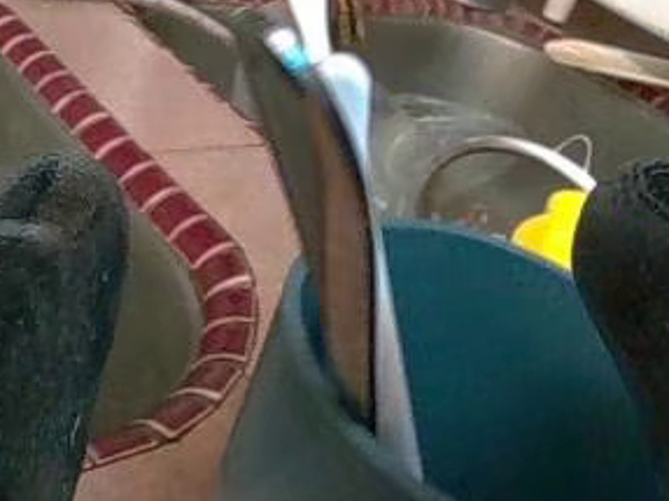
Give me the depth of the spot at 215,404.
27.3 cm.
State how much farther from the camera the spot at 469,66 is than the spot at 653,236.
69.0 cm.
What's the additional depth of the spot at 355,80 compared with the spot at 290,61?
3.1 cm.
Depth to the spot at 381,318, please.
12.7 cm.
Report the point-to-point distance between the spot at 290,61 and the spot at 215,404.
19.9 cm.
